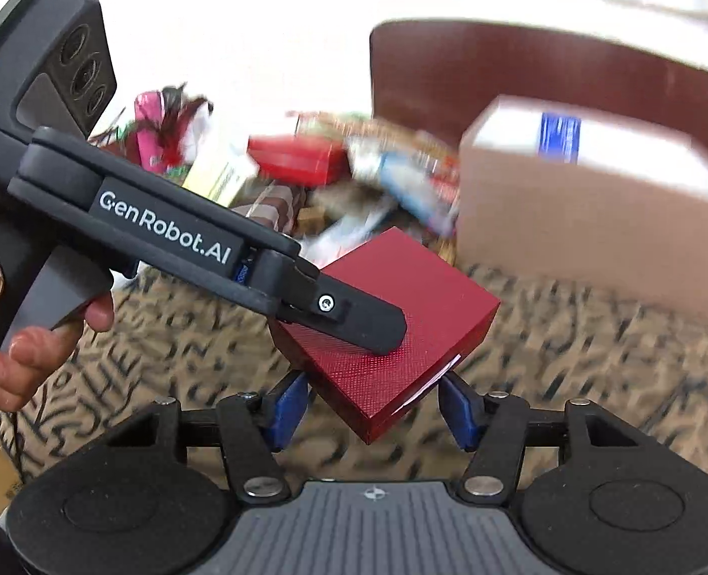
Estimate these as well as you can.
(1) Work out how far the surface at (148,321) is from the cardboard container at (591,242).
Solution: about 37.1 cm
(2) How far is the surface at (503,177) from where the picture was taken?
Solution: about 25.1 cm
(3) Please tell me the depth of the cardboard container at (591,242) as seen from the camera.
Solution: about 24.5 cm
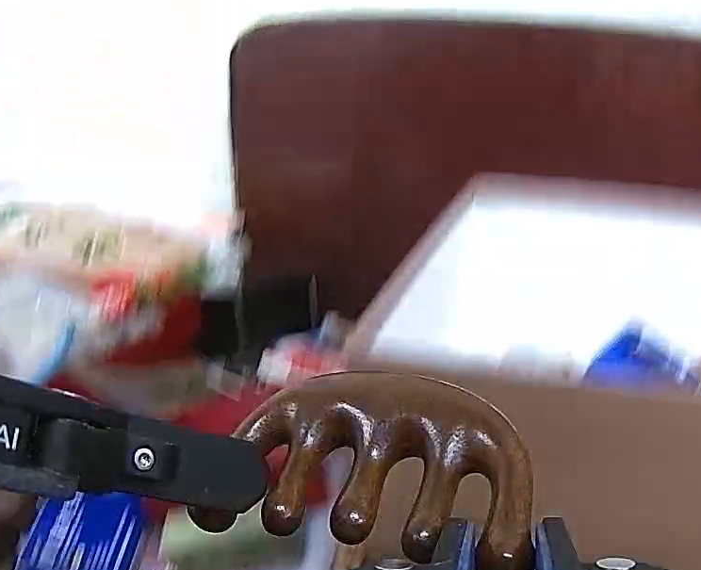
(4) Work out how far the surface at (640,519) is from the surface at (401,14).
Solution: about 35.1 cm
(5) How far is the surface at (569,487) from where the picture was taken?
Solution: about 24.4 cm
(6) Please tell me the depth of the surface at (401,14) as seen from the camera.
Solution: about 44.8 cm
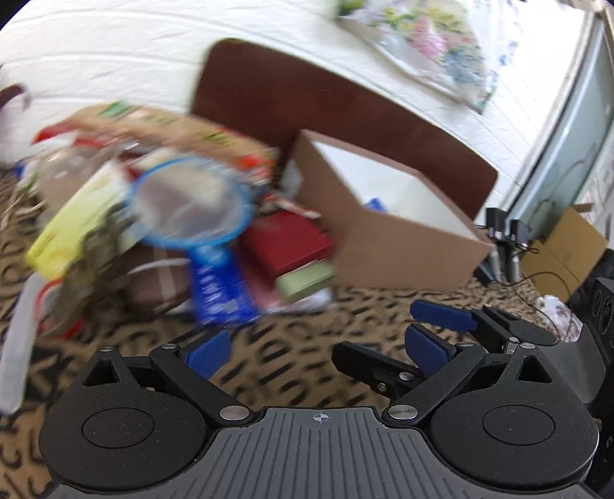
(7) Work out how far the yellow-green packet at (73,223) is from the blue-rimmed round lid at (188,204).
Solution: about 10.1 cm
(8) How far is the brown cardboard box at (399,234) from where the picture was taken?
Solution: about 33.7 cm
(9) Please tell me the depth of the blue packet at (221,284) as seen from the camera.
Solution: about 25.8 cm
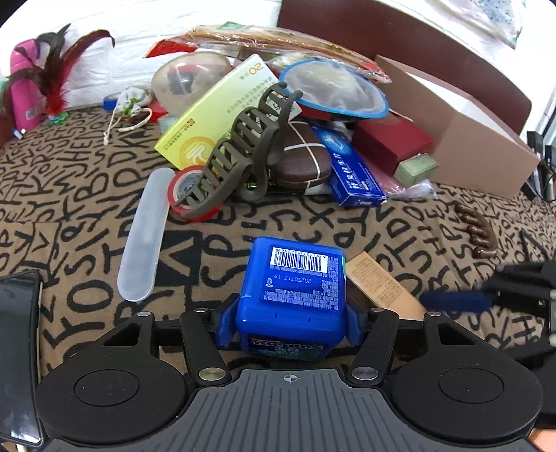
(10) Work out how far the surface at (302,162) is from the frosted case at (142,236).
Solution: about 14.7 cm
(11) How far is the cardboard box container at (462,132) from where the picture was taken?
Solution: about 26.8 cm
(12) Please tell me the depth of the surface at (427,98) as seen from the camera.
Solution: about 29.0 cm
